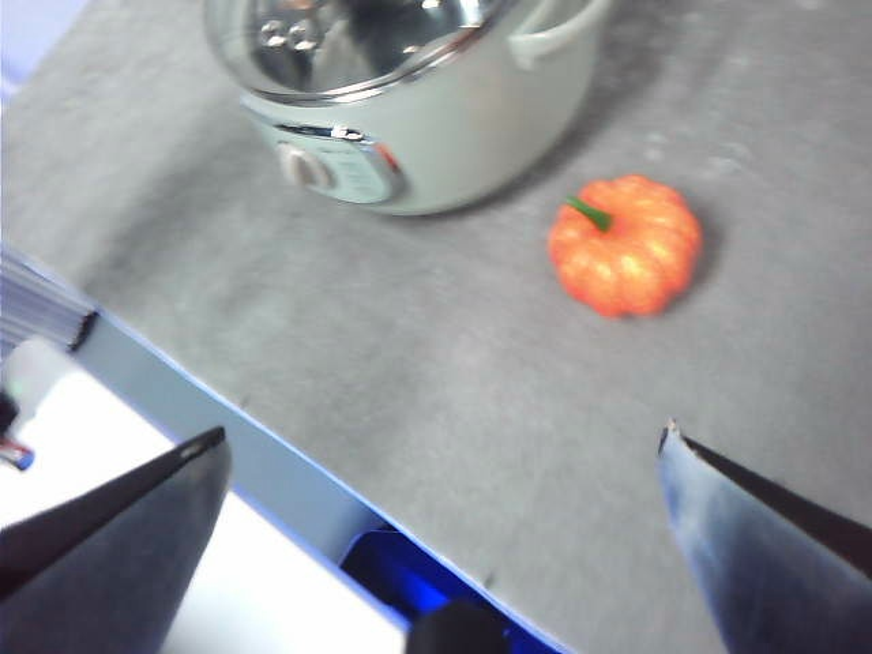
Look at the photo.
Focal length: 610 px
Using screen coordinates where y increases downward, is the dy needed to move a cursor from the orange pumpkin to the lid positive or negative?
negative
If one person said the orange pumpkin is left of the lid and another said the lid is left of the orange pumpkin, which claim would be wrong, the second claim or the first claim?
the first claim
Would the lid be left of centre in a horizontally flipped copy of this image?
no
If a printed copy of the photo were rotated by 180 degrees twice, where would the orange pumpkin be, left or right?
right
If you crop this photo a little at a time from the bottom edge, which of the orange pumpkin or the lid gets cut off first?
the orange pumpkin
